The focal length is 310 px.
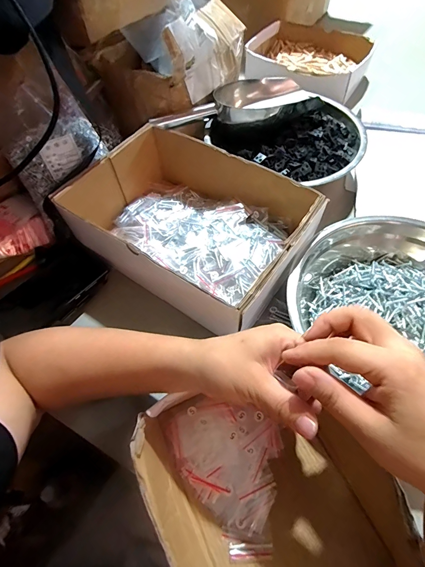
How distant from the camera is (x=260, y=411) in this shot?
0.333 m

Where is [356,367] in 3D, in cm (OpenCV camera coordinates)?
(9.3, 5.4, 20.1)

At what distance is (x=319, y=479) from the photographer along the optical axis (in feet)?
1.022

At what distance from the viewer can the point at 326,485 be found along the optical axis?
0.308 metres

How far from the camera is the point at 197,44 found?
1.434 ft

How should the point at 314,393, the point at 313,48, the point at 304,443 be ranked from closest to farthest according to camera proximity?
the point at 314,393 < the point at 304,443 < the point at 313,48

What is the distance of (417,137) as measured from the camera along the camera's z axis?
1.847ft

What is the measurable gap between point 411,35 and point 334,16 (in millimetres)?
216

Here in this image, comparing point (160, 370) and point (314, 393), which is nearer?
point (314, 393)

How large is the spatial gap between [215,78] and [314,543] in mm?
607

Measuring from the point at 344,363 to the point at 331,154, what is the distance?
37.1 centimetres

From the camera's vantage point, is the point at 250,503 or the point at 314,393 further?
the point at 250,503

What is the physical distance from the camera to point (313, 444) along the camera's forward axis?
1.085 ft

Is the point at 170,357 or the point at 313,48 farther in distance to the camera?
the point at 313,48

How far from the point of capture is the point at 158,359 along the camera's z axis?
0.894ft

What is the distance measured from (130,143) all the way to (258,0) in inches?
21.72

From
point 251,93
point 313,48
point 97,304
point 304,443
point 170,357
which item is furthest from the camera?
point 313,48

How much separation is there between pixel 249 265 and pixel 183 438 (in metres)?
0.210

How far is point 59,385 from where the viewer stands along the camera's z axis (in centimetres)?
29.5

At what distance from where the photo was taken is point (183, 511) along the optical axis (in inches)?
11.57

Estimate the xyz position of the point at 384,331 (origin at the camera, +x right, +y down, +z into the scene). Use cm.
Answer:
(11.8, 3.3, 21.5)

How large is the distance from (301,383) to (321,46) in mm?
790

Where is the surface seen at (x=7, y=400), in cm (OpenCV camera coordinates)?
(-18.1, 10.3, 27.5)
